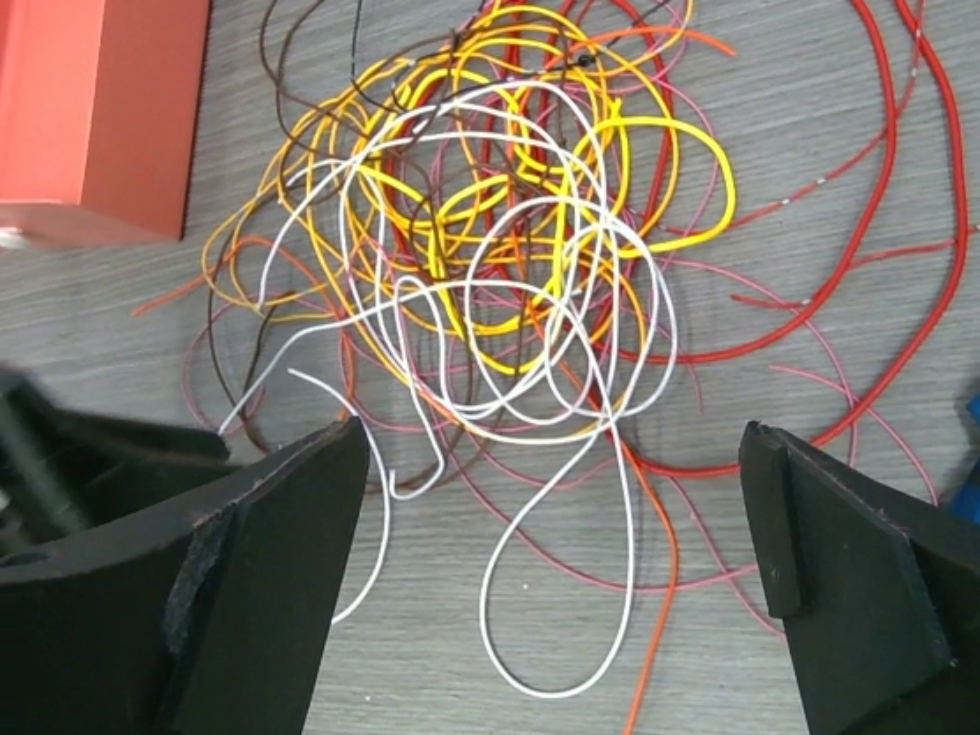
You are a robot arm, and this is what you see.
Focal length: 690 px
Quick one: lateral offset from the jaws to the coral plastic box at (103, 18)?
9 in left.
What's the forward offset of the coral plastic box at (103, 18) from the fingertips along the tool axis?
Approx. 10 in.
